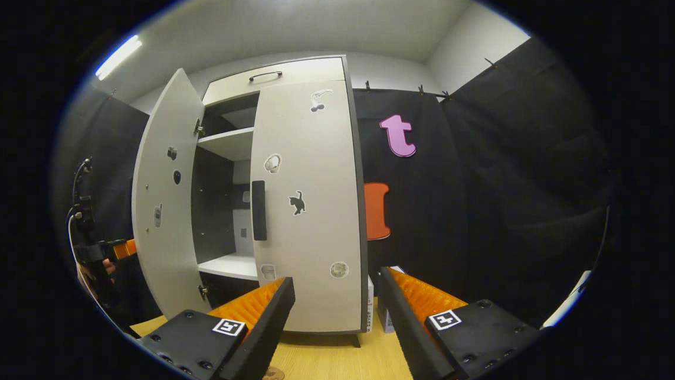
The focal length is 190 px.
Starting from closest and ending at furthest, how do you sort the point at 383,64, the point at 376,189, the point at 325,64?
the point at 325,64, the point at 376,189, the point at 383,64

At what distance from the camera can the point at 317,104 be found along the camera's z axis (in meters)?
0.465

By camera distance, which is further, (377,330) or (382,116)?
(382,116)

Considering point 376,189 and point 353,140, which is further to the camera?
point 376,189

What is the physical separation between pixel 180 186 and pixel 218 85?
450 mm

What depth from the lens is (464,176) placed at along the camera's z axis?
94.3 cm

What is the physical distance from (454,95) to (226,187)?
150.7 centimetres

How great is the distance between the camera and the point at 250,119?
0.693 meters

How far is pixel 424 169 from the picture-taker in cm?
97.5

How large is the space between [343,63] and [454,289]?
4.740 feet

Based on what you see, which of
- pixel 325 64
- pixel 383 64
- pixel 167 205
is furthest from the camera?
pixel 383 64

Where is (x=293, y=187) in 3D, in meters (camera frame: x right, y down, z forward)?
(-0.101, -0.006, 0.423)

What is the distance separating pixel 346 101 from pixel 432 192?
0.753 meters

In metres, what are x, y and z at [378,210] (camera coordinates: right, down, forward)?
(0.207, 0.114, 0.929)

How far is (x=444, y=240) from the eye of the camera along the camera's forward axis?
0.914 m

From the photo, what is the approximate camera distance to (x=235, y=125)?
71.9cm

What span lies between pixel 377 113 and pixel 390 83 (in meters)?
0.646

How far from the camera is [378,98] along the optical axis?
106.2 centimetres

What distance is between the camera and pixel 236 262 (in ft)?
1.911

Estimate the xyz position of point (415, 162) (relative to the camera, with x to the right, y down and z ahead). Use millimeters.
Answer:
(437, -173, 980)

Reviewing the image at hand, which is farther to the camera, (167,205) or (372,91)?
(372,91)

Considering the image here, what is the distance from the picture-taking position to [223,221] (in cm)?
68.3

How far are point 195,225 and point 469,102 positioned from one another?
5.100 ft
